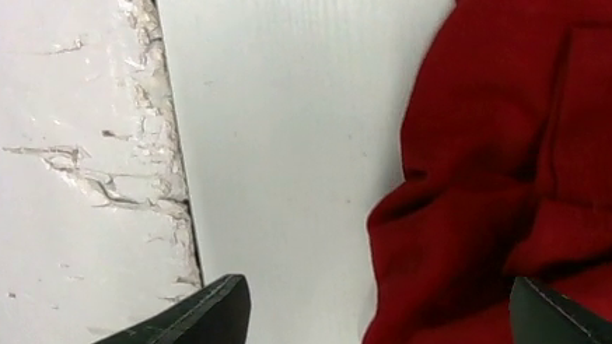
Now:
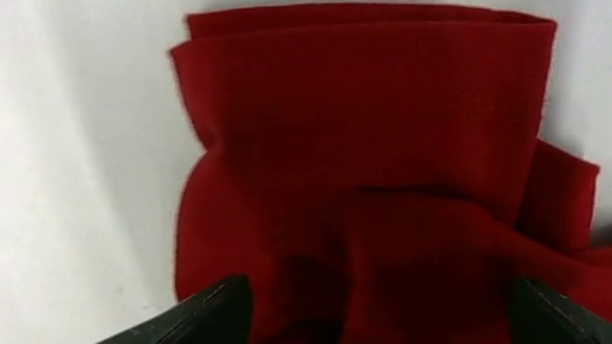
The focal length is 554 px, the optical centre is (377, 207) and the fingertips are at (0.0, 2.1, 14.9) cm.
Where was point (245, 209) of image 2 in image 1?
[499, 33]
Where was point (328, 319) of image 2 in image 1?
[530, 140]
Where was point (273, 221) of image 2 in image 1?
[516, 44]
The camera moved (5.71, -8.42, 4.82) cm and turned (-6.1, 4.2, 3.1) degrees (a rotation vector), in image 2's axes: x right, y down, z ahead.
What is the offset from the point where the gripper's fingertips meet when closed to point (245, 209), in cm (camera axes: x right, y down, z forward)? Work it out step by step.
In image 1: (499, 33)
Lens distortion: small
Corrected for the turn = (499, 33) rotated by (6.1, -4.2, -3.1) degrees = (450, -37)
Disparity in y = -37 - 209 = -246 px
Pixels from centre = -37 - 207 = -244 px
Depth = (focal length * move down - pixels from centre * move ahead) / disparity = (554 * (-8.42) - (-244) * 4.82) / (-246) = (-4664.68 - (-1176.08)) / (-246) = -3488.6 / (-246) = 14.2 cm
Right of the camera = (x - centre x) * depth / focal length = (245 - 377) * 14.2 / 554 = -3.4 cm
Down from the camera = (y - centre y) * depth / focal length = (209 - 207) * 14.2 / 554 = 0.1 cm
From the fingertips = (right, down, depth) - fingertips = (-3.4, 0.1, 14.2) - (0.0, 2.1, 14.9) = (-3.4, -2.0, -0.7) cm
If I closed now, would that point be between the fingertips? no
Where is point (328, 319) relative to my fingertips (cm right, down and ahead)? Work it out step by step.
In image 1: (530, 140)
Lens distortion: small
Corrected for the turn = (530, 140) rotated by (6.1, -4.2, -3.1) degrees = (484, 74)
Disparity in y = 74 - 319 = -245 px
Pixels from centre = 74 - 207 = -133 px
Depth = (focal length * move down - pixels from centre * move ahead) / disparity = (554 * (-8.42) - (-133) * 4.82) / (-245) = (-4664.68 - (-641.06)) / (-245) = -4023.62 / (-245) = 16.4 cm
Right of the camera = (x - centre x) * depth / focal length = (328 - 377) * 16.4 / 554 = -1.5 cm
Down from the camera = (y - centre y) * depth / focal length = (319 - 207) * 16.4 / 554 = 3.3 cm
From the fingertips = (right, down, depth) - fingertips = (-1.5, 3.3, 16.4) - (0.0, 2.1, 14.9) = (-1.5, 1.2, 1.5) cm
If I closed now, would that point be between the fingertips? no
